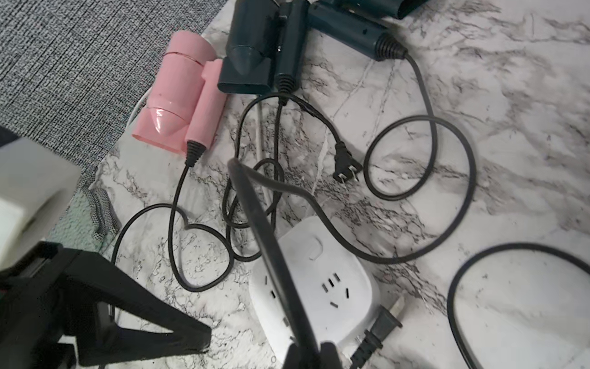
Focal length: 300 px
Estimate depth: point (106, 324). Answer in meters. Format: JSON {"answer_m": 0.164}
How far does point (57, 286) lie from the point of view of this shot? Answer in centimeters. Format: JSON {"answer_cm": 15.5}
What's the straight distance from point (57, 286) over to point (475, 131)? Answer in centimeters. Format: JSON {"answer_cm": 30.9}
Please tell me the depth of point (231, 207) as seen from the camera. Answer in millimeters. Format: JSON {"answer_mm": 364}
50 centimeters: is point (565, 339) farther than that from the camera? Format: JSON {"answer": false}
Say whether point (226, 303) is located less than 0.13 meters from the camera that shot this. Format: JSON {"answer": false}
